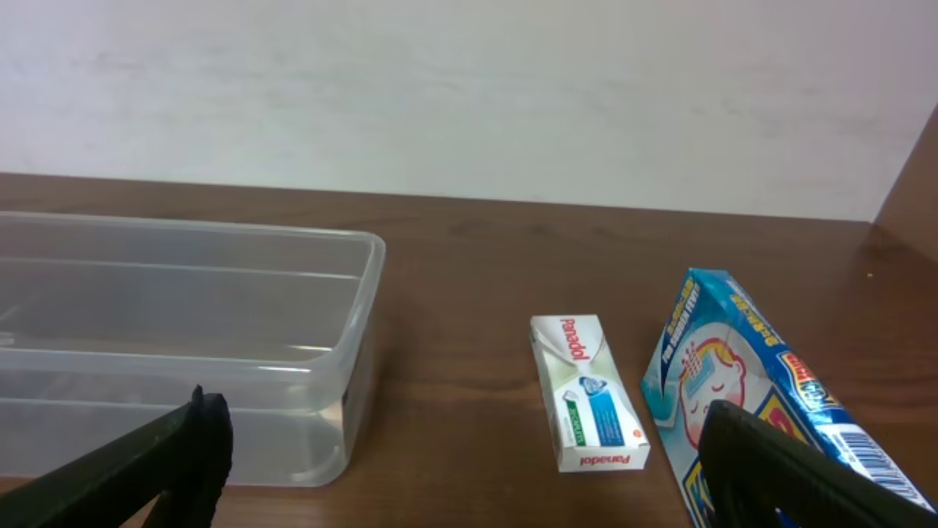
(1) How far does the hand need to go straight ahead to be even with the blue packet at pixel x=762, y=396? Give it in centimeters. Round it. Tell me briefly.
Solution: Looks like 10cm.
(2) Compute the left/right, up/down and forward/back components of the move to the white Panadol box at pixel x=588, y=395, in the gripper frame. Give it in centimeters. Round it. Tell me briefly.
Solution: Move the gripper 8cm to the right, 13cm down and 16cm forward.
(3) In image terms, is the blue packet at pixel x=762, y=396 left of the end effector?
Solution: No
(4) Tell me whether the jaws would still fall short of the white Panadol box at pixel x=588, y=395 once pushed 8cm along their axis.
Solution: Yes
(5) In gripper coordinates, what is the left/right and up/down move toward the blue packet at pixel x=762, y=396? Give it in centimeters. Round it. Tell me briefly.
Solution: You'd move 14cm to the right and 8cm down.
